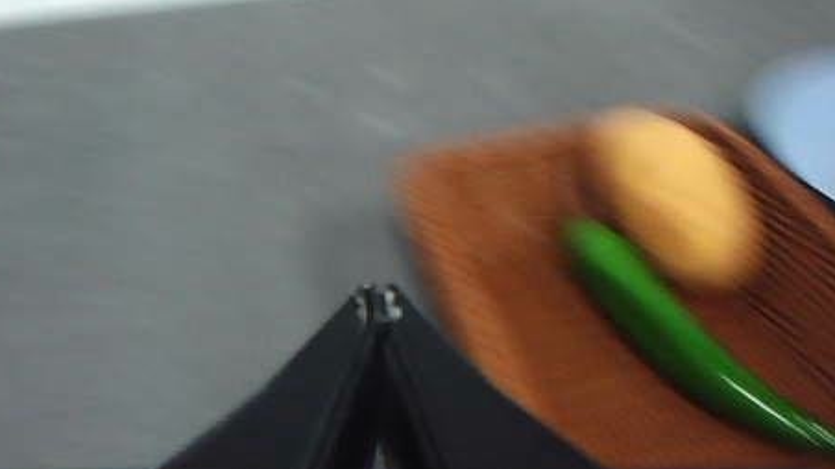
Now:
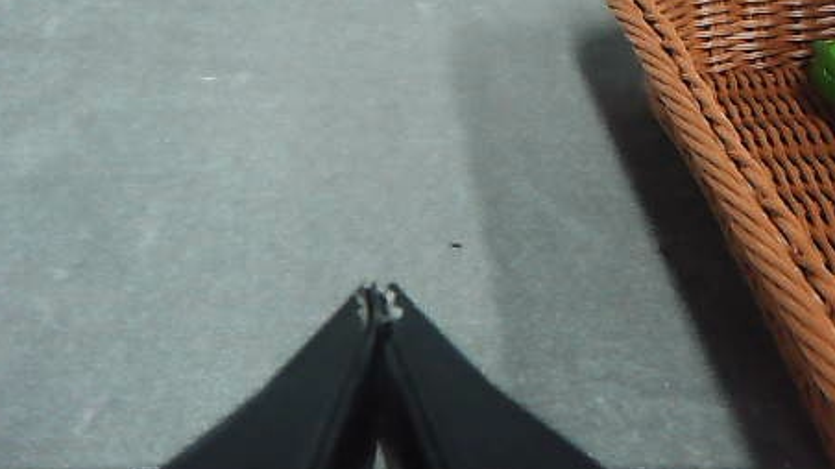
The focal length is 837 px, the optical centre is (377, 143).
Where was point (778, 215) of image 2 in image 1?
hidden
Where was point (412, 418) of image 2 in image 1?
on the gripper
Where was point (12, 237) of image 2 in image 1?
out of view
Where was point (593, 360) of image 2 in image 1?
out of view
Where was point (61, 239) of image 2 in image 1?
out of view
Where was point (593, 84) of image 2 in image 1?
[408, 249]
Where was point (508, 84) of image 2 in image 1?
[343, 257]
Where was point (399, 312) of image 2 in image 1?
on the gripper
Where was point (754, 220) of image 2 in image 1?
hidden
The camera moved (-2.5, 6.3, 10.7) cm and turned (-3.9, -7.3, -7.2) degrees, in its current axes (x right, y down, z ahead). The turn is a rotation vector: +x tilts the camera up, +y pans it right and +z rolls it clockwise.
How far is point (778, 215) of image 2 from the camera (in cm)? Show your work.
In image 1: hidden, so can't triangulate
Depth by eye ≈ 21.8 cm
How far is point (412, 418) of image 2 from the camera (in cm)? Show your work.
In image 1: it moves with the camera, so can't triangulate
Depth by eye ≈ 9.1 cm
